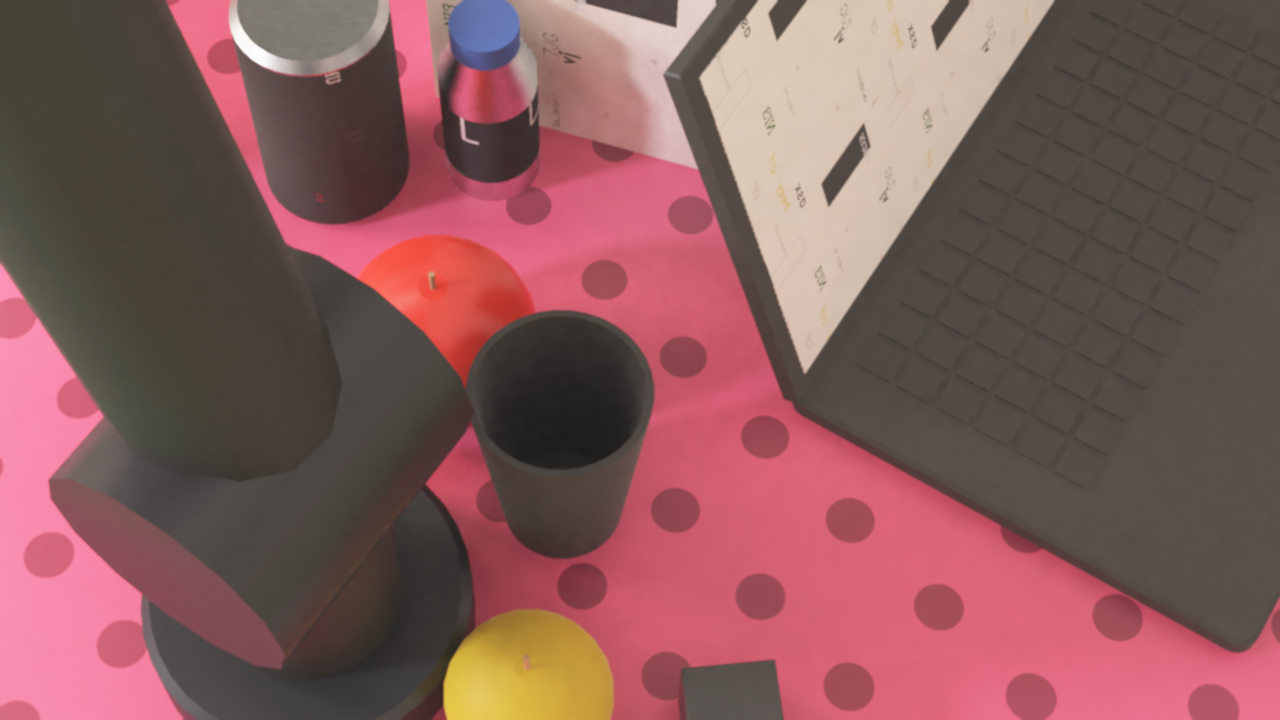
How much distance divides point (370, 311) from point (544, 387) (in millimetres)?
166

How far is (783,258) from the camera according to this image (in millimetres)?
868

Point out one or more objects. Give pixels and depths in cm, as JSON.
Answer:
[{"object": "can", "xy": [324, 104], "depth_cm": 88.1}, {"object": "bottle", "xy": [489, 102], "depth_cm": 91.0}]

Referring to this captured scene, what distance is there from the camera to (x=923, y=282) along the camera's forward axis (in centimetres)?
94.4

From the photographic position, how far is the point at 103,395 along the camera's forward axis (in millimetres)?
654

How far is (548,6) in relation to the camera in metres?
0.914

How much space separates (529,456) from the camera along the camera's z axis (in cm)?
90.3

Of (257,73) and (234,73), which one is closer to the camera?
(257,73)

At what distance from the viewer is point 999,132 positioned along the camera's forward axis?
3.232ft

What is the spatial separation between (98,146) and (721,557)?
0.400 m

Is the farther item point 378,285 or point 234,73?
point 234,73

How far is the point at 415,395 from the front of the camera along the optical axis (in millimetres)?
719

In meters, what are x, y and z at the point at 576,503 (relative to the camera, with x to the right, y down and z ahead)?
(-0.025, 0.056, 0.827)

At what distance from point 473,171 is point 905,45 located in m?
0.201

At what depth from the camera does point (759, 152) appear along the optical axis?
0.829 m

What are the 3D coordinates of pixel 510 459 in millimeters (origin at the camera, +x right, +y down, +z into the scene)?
(-49, 37, 799)

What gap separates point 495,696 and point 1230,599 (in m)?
0.308

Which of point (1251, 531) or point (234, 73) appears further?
point (234, 73)
